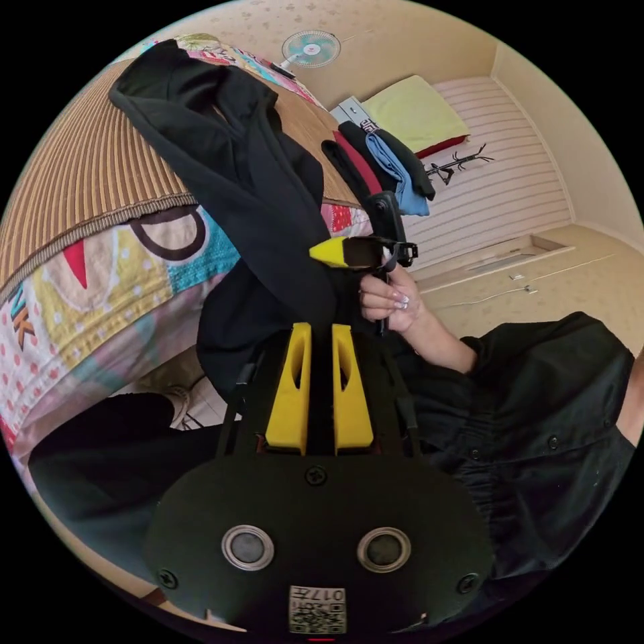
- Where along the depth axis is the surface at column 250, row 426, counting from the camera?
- ~64 mm
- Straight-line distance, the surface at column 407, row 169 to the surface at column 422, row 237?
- ~2285 mm
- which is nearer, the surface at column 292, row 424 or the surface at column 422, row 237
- The surface at column 292, row 424
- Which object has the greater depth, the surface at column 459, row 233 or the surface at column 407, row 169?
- The surface at column 459, row 233
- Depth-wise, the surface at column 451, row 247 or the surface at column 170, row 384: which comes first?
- The surface at column 170, row 384
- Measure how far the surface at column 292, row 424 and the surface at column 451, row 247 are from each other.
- ~3160 mm
